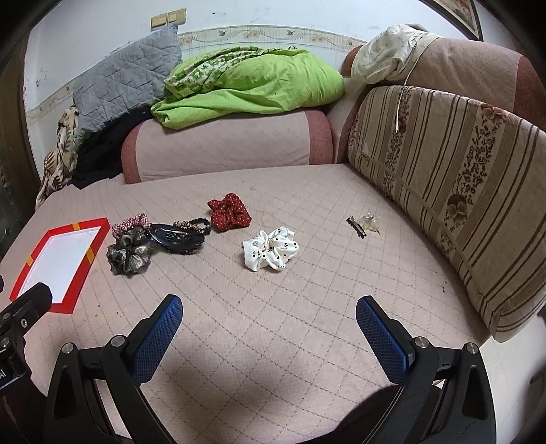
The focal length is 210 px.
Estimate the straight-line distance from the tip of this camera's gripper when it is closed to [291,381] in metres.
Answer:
0.15

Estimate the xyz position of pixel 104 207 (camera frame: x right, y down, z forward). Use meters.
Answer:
(-0.516, -0.089, 0.498)

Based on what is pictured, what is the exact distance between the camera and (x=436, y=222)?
1.075 ft

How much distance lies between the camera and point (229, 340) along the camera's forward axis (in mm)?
237

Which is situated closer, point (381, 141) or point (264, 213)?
point (264, 213)

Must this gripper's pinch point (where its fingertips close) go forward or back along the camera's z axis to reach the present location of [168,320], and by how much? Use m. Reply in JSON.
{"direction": "back", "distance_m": 0.040}

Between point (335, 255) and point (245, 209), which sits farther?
point (245, 209)

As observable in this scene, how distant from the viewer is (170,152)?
62.4cm

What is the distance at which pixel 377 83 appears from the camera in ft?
1.57

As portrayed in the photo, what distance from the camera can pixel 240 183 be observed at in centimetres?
57.1

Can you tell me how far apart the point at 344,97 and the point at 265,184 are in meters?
0.50

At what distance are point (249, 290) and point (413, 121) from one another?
1.685ft

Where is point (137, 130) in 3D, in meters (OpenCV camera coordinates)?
(-0.505, -0.399, 0.608)

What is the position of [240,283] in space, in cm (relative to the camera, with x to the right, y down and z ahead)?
(-4.5, 7.3, 31.3)

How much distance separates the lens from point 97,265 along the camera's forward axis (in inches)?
12.55

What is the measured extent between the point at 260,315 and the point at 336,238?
21.3cm

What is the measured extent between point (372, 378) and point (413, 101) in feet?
1.85

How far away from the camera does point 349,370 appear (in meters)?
0.20

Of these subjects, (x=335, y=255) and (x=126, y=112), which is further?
(x=126, y=112)

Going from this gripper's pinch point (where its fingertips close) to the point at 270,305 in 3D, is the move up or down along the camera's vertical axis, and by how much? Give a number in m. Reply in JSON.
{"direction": "down", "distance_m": 0.060}

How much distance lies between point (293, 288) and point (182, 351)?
180 mm

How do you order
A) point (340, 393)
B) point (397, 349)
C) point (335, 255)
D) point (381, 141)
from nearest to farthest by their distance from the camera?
point (397, 349) < point (340, 393) < point (335, 255) < point (381, 141)

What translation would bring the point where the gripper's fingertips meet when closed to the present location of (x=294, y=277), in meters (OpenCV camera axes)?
(0.037, 0.027, 0.188)

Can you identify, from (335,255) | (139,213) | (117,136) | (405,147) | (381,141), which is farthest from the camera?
(117,136)

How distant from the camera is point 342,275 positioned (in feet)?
1.03

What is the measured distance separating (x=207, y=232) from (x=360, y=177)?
1.711 ft

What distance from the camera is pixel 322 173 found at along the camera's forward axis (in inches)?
25.07
